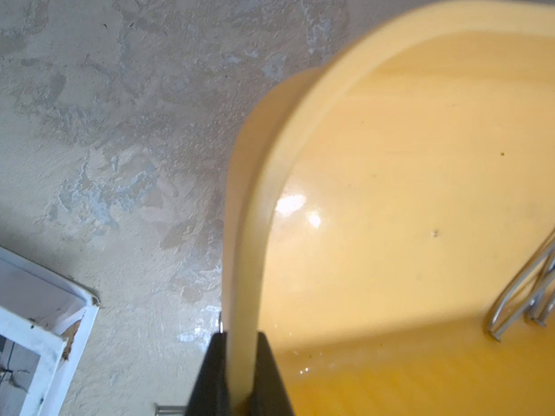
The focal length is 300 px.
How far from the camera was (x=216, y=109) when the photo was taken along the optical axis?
0.182m

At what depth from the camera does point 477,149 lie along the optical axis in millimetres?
171

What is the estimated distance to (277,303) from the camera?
15.7 cm

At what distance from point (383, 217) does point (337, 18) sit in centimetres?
11.3

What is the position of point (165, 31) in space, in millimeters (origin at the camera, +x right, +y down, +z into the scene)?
(-69, -102, 171)

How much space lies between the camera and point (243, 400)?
0.242 ft

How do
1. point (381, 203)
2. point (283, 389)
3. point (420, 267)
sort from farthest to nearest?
point (420, 267) > point (381, 203) > point (283, 389)

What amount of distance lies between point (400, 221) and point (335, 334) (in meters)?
0.067

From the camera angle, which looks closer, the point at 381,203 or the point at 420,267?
the point at 381,203

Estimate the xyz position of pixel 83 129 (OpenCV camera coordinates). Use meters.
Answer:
(-0.125, -0.047, 0.178)

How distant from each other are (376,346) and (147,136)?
0.178m

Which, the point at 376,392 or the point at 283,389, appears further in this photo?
the point at 376,392

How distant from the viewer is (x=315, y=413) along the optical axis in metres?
0.155

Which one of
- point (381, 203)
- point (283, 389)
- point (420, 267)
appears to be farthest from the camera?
point (420, 267)

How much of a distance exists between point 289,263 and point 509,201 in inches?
5.34

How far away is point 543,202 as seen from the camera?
0.197m

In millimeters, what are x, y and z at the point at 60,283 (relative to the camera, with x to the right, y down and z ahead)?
(-145, 47, 192)

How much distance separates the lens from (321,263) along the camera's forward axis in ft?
0.524

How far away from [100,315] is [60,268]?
0.132ft

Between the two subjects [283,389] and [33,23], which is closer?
[283,389]

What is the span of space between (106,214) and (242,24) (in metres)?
0.142

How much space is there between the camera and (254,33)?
175mm

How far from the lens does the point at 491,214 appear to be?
0.189 m
